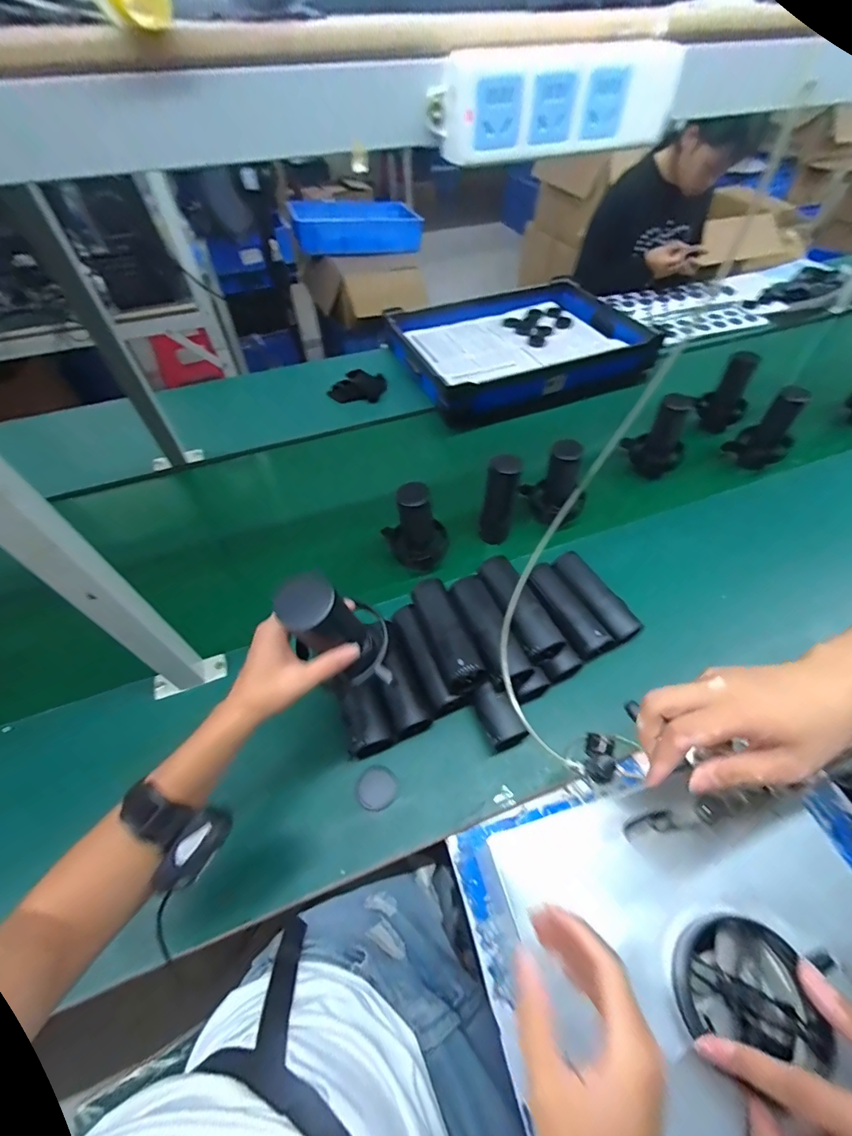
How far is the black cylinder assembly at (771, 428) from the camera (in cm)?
87.2
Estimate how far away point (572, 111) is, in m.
0.293
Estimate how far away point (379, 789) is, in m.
0.557
